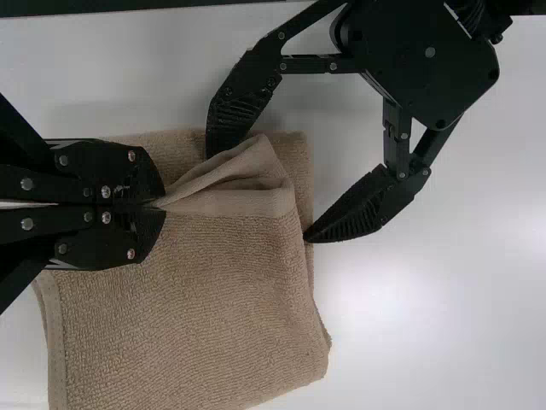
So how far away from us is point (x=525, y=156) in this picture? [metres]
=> 0.351
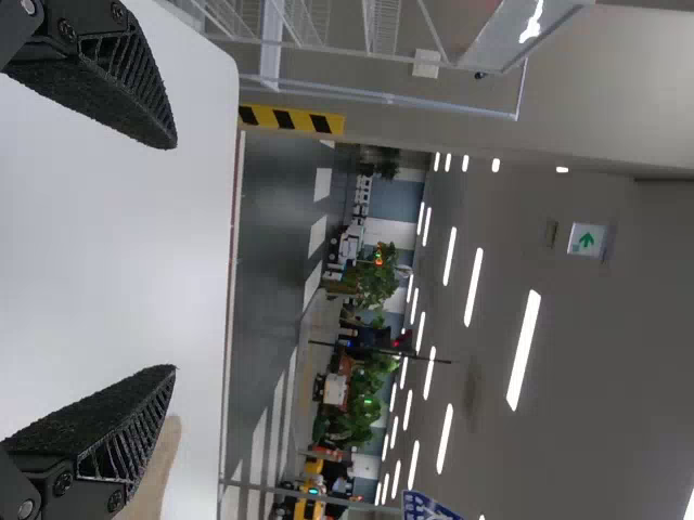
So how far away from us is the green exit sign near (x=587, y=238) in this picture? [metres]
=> 3.025
